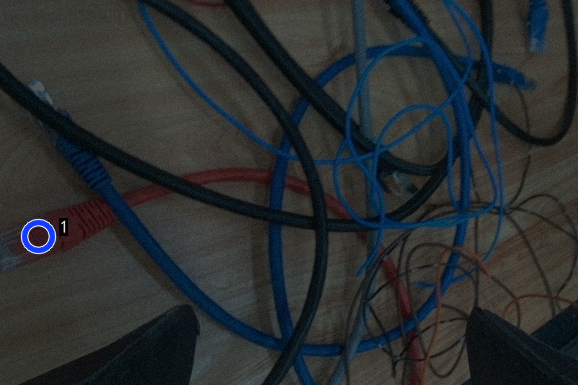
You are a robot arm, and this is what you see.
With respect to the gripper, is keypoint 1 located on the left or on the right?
left
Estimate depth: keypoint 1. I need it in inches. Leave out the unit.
7.1
